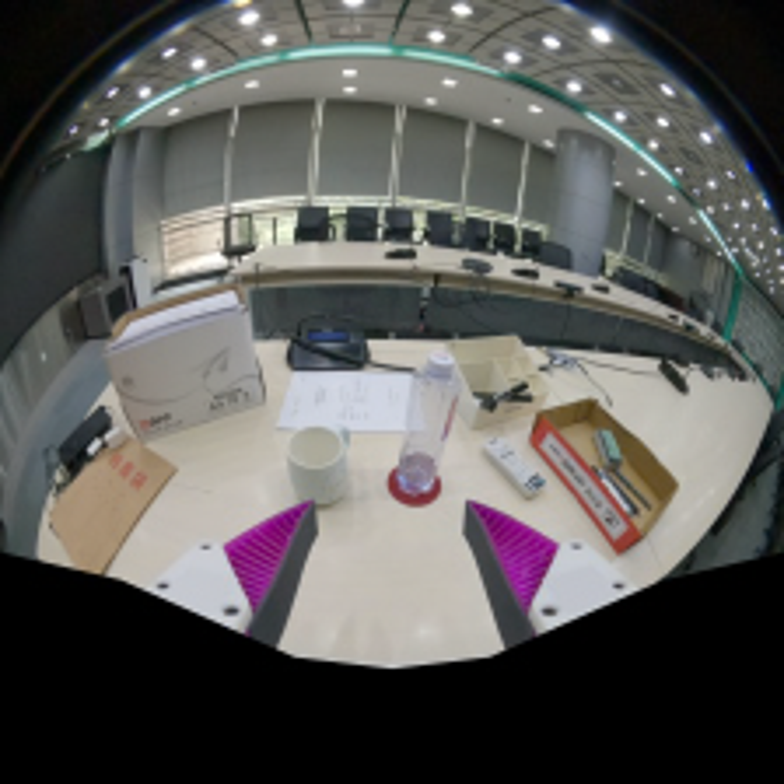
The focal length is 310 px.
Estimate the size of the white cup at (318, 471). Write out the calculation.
Actual size: about 10.9 cm
Endpoints: (318, 428), (318, 502)
Apparent size = 502 - 428 = 74 px
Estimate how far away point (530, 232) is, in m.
5.086
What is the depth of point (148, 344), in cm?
39.7
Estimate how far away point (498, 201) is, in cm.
480.7
